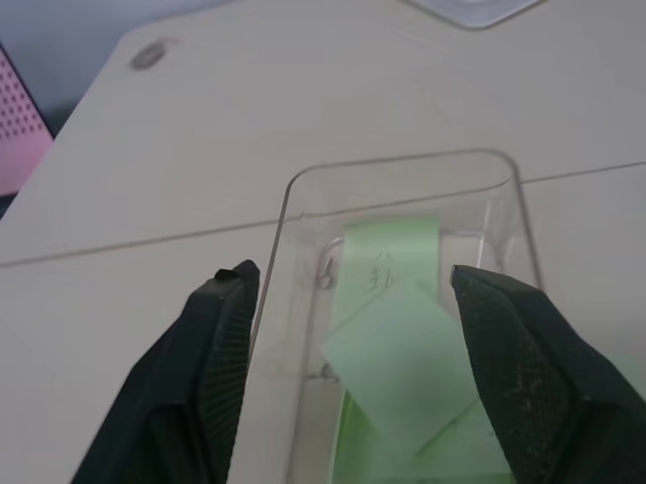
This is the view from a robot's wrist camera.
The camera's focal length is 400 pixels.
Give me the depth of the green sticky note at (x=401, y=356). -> Roughly 0.17 meters from the viewpoint.
